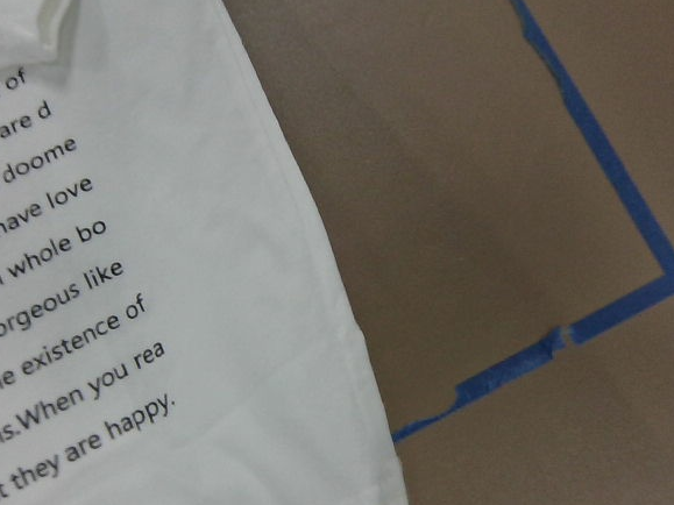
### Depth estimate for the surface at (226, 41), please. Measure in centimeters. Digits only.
27.8

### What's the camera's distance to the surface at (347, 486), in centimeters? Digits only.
23.7

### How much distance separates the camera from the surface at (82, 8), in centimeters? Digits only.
28.4

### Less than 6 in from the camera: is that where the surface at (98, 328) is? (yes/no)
no

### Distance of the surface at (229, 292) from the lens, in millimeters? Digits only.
256

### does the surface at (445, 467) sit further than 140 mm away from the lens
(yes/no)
yes

